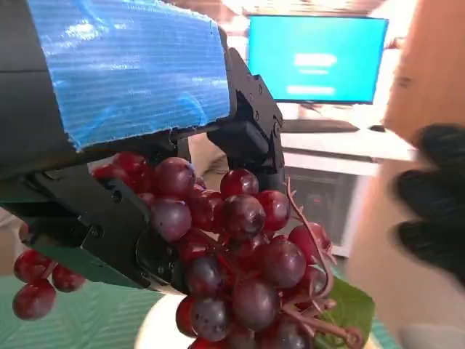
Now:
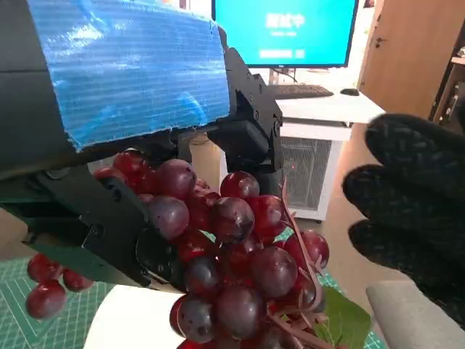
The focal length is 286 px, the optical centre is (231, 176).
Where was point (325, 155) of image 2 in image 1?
[349, 189]
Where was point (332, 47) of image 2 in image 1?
[359, 85]
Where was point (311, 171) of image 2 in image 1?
[335, 205]
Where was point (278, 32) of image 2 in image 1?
[308, 70]
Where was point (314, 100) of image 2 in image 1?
[339, 135]
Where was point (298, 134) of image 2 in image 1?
[321, 166]
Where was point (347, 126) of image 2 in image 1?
[373, 161]
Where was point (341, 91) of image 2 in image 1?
[368, 128]
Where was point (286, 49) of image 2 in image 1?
[314, 86]
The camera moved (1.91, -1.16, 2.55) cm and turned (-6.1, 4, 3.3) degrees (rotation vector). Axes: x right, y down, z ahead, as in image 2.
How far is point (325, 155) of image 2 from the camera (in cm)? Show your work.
Same point in image 1: (349, 189)
Lens distortion: small
Without the rotation = (349, 189) rotated by (6.1, -4, -3.3) degrees = (326, 152)
Shift in y = 152 - 155 = -3 px, too small to triangulate
Estimated depth ~ 167.0 cm
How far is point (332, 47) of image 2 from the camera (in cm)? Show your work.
Same point in image 1: (359, 85)
Lens distortion: small
Without the rotation = (359, 85) rotated by (6.1, -4, -3.3) degrees = (334, 46)
Shift in x = 334 - 332 = 2 px, too small to triangulate
Estimated depth ~ 133.9 cm
